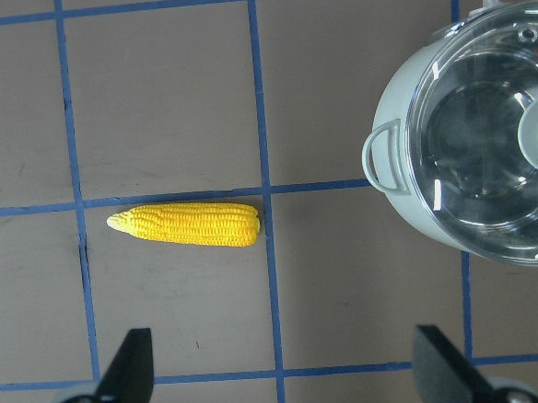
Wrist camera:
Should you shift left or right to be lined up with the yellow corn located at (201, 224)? Left
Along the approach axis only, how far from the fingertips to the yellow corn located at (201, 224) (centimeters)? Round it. 33 cm
